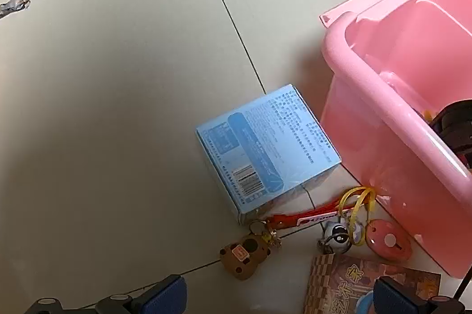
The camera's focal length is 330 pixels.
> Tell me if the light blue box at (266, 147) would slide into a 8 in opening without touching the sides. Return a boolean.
True
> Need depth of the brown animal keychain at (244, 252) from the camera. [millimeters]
282 mm
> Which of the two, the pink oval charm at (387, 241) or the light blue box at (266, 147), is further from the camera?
The pink oval charm
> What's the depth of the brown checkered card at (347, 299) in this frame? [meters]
0.250 m
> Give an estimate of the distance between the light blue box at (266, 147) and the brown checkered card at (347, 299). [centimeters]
13.5 cm
